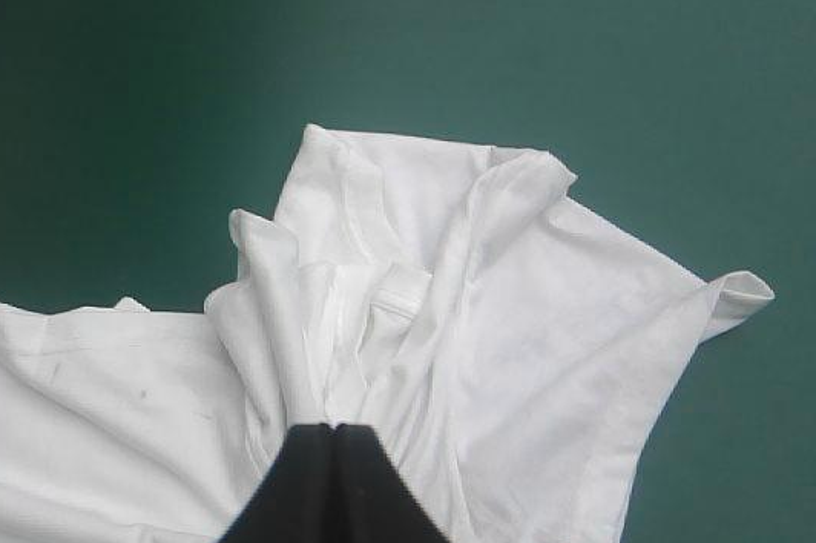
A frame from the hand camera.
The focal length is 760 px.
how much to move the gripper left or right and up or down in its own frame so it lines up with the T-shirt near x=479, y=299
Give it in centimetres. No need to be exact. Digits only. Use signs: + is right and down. 8, 8
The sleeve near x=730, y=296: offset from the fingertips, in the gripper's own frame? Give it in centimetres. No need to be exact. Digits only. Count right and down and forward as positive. 21, 7, 26
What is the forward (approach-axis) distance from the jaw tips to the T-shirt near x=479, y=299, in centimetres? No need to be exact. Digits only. 28
